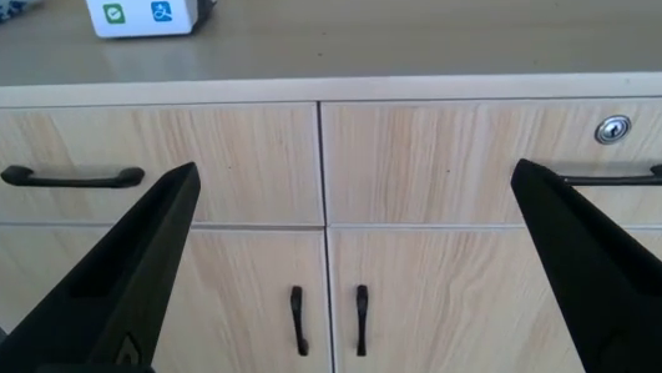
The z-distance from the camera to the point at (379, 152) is 32.7 centimeters.
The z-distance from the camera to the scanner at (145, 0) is 35.5 centimeters.
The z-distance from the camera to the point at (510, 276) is 42.0 centimeters.
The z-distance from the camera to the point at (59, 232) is 40.6 centimeters.
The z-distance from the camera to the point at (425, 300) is 44.9 centimeters.
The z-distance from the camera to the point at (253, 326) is 49.4 centimeters.
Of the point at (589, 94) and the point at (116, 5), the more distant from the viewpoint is the point at (116, 5).
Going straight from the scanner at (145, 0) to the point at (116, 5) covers 2.6 centimeters.
